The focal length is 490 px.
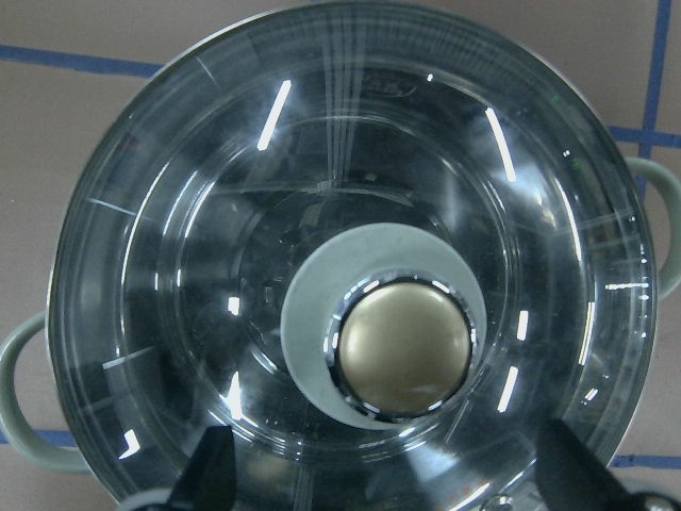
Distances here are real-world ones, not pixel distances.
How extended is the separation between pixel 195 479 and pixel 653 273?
0.619ft

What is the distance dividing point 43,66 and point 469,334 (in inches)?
11.92

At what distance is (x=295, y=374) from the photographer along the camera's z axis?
6.03 inches

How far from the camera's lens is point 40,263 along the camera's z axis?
1.007ft

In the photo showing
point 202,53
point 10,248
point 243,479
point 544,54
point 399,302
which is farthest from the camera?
point 544,54

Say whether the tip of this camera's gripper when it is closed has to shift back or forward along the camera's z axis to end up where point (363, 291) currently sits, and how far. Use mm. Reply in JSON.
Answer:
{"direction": "back", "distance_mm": 24}

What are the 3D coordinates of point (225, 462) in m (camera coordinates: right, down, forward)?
(-0.033, 0.057, 0.134)

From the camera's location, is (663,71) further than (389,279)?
Yes

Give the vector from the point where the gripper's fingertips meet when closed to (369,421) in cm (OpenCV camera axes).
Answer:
(-0.4, -0.9, -1.3)

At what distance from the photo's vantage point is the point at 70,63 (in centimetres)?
29.9

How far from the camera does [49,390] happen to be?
0.313 metres

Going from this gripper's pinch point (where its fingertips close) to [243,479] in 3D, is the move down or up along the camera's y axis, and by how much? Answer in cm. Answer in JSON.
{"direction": "down", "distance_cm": 3.9}

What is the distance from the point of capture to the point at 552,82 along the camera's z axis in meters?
0.188

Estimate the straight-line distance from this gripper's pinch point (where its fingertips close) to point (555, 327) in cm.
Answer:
10.3

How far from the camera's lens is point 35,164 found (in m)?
0.302

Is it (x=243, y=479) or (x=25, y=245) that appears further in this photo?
(x=25, y=245)

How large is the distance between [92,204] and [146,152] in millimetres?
28

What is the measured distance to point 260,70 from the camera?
0.195 m

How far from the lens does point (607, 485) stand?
11.1 centimetres

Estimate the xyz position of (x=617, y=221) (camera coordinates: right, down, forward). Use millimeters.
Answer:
(111, -13, 200)

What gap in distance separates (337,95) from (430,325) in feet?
0.370

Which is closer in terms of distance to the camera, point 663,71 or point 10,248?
point 10,248

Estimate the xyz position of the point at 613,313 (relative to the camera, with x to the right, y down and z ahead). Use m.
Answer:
(0.113, 0.025, 0.207)

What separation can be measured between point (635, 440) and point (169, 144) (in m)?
0.377

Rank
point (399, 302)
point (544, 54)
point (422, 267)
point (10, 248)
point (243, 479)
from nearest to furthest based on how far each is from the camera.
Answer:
point (399, 302)
point (422, 267)
point (243, 479)
point (10, 248)
point (544, 54)

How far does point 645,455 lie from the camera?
0.365 m
